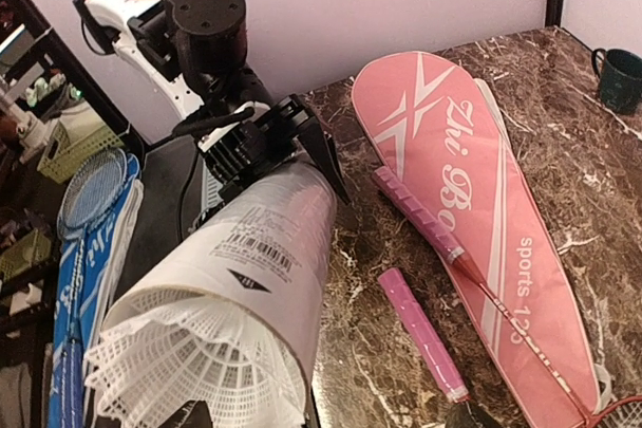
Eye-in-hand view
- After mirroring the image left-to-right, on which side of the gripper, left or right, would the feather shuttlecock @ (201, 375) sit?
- Right.
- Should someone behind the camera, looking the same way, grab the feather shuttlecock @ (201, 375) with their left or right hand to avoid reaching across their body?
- Left.
